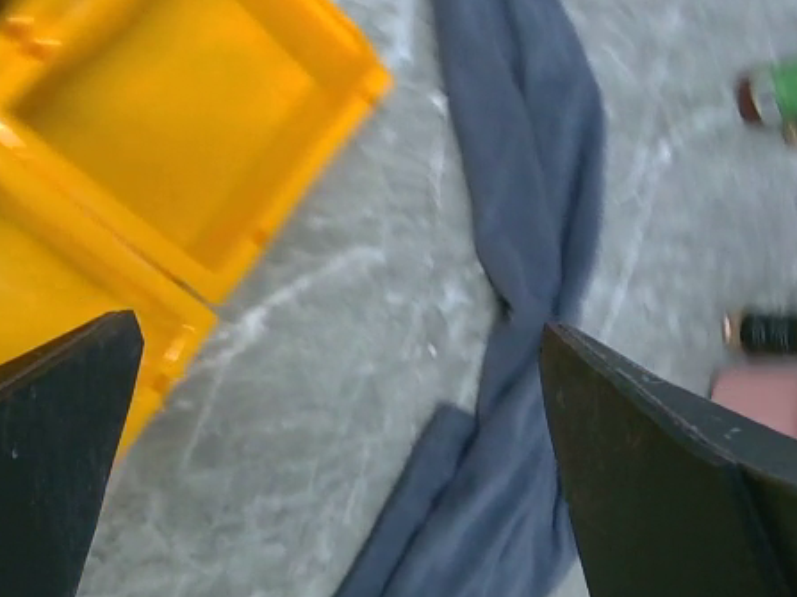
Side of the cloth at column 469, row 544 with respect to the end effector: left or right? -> right
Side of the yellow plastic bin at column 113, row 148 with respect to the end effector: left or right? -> left
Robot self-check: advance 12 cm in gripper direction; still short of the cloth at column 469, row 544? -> no
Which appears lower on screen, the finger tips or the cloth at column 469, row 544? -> the cloth at column 469, row 544
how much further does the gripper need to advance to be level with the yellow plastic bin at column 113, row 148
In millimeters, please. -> 172 mm
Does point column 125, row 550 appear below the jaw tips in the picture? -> yes
